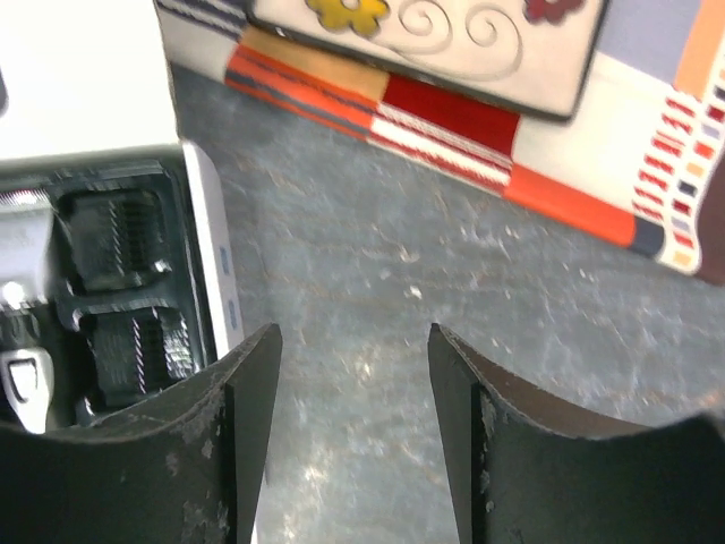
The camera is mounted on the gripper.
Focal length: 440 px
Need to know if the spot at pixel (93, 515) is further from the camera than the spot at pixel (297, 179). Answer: nope
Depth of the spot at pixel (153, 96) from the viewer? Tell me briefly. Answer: Approximately 8.2 in.
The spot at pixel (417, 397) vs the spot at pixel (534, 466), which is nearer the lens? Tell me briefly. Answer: The spot at pixel (534, 466).
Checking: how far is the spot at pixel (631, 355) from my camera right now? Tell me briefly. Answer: Around 12.1 in.
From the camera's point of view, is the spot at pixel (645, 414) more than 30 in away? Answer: nope
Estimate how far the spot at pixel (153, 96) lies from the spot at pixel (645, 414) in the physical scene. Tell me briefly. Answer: ~14.4 in
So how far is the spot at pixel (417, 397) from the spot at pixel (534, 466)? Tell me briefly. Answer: ~9.3 in
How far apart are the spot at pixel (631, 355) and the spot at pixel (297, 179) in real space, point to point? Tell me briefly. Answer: It's about 10.2 in.
